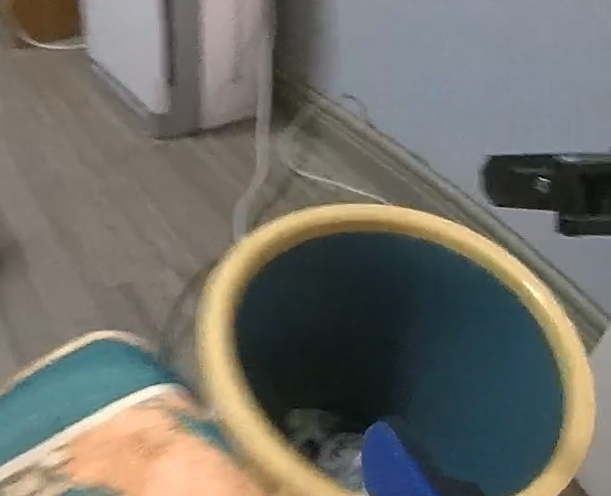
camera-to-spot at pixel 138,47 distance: 0.93m
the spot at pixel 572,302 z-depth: 0.71m
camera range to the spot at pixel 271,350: 0.44m
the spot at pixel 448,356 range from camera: 0.47m
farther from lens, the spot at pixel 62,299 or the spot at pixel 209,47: The spot at pixel 209,47
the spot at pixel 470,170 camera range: 0.81m
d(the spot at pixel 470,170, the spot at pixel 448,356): 0.41m
